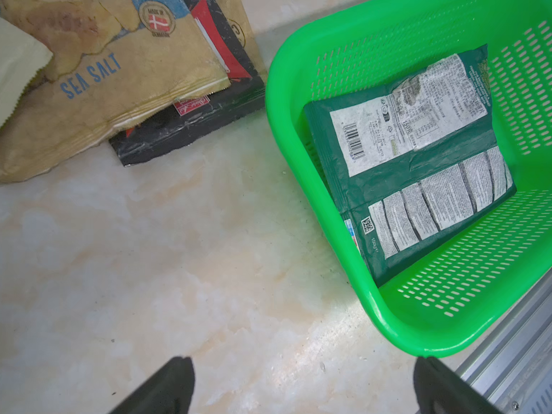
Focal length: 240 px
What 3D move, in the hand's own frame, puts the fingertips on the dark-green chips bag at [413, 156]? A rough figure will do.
Move 12 centimeters to the right, 4 centimeters up and 20 centimeters forward.

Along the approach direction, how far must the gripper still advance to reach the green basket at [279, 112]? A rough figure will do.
The green basket at [279, 112]: 12 centimeters.

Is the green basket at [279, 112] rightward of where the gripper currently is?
nope

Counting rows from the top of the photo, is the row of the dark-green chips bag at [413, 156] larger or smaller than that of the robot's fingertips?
The row number is smaller for the dark-green chips bag at [413, 156].

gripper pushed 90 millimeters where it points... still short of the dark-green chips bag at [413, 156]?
yep

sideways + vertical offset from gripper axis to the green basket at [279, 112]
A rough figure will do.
Aligning the claw with the green basket at [279, 112] in the tool frame takes 1 centimeter to the left and 8 centimeters up.

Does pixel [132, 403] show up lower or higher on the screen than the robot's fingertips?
Pixel [132, 403] is lower in the frame.

